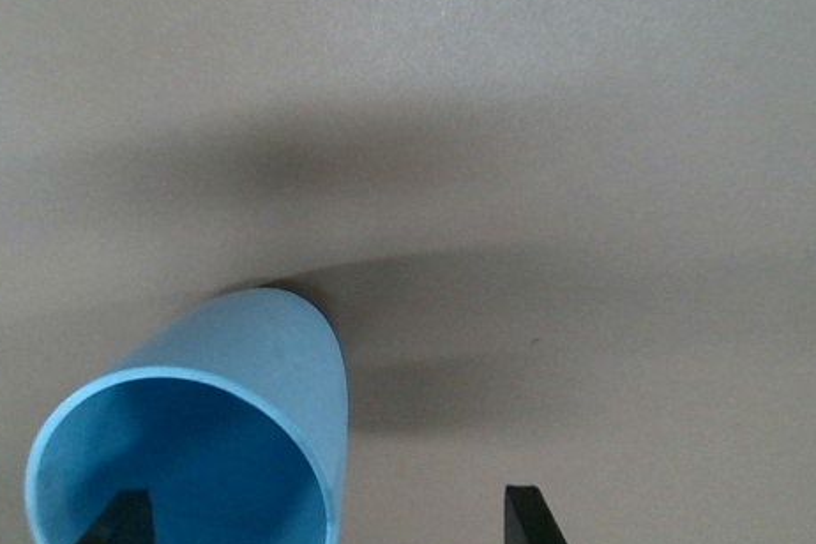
How much more forward travel do the fingers need to be level with the cup?
Answer: Roughly 3.9 inches.
How far do I need to slide sideways to line up with the cup?
Answer: My estimate is 1.8 inches left.
